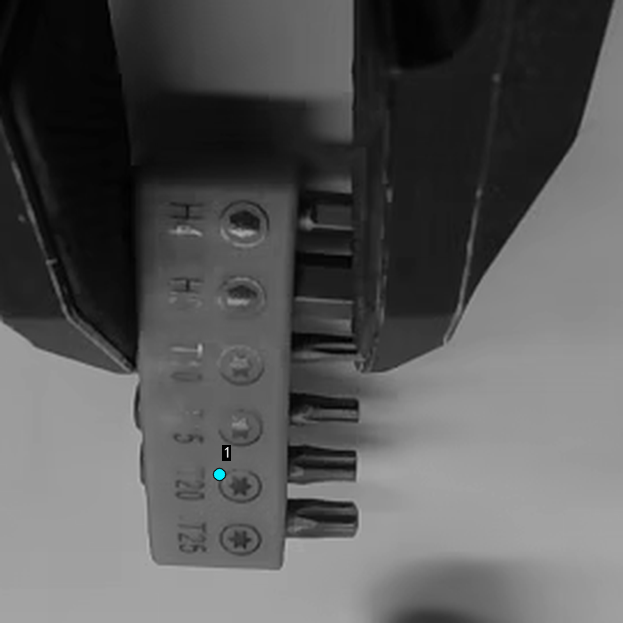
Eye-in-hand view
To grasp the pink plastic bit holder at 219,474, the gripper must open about 1.6 centimetres.
